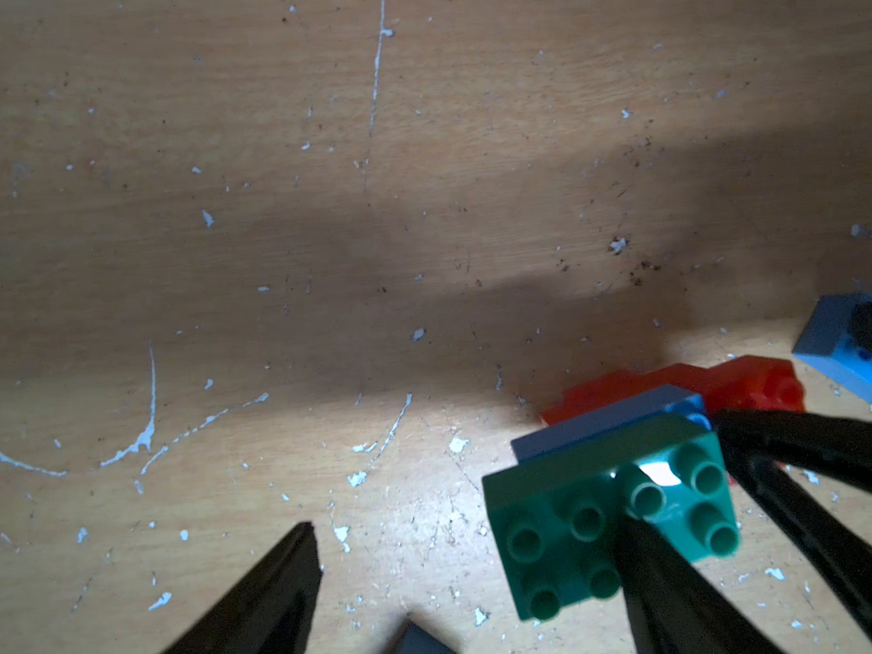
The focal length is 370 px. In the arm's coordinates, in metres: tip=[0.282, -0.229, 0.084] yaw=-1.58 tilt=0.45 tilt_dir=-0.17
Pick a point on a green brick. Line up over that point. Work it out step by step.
Green brick: pixel (595, 521)
Where the gripper would land: (447, 441)
Gap right in the picture: about 0.030 m
Gap up in the picture: about 0.009 m (measured in the arm's xy plane; from this camera angle, the point appears below the landing spot)
Picture right, in the arm's axes = (cos(yaw), sin(yaw)) = (cos(-1.58), sin(-1.58)) = (-0.009, -1.000)
Picture up, in the arm's axes = (-sin(yaw), cos(yaw)) = (1.000, -0.009)
Move = gap right * picture right + gap up * picture up = 0.030 * (-0.009, -1.000) + 0.009 * (1.000, -0.009) = (0.009, -0.030) m
Goal = tip + move = (0.282, -0.229) + (0.009, -0.030) = (0.291, -0.259) m
Distance to move = sqrt(0.009^2 + (-0.030)^2) = 0.031 m
Already lined up (within 0.02 m)? 0.031 >= 0.02, so no
